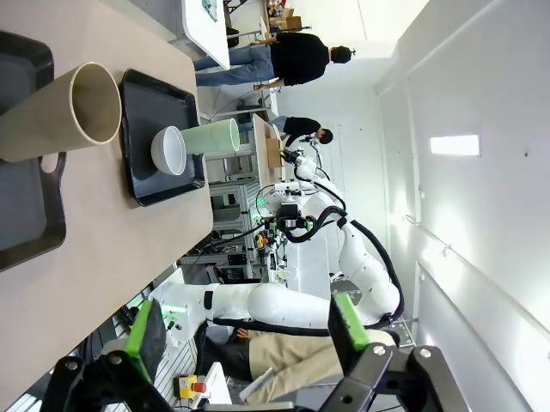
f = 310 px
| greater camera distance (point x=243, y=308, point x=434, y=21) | Point x=434, y=21 |
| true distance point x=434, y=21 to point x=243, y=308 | 3.9 m |
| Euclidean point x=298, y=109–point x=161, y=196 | 5.4 m |
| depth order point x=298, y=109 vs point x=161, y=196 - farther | Point x=298, y=109 |
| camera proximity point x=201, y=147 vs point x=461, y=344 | Point x=201, y=147 |
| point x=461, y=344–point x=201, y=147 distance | 3.4 m |
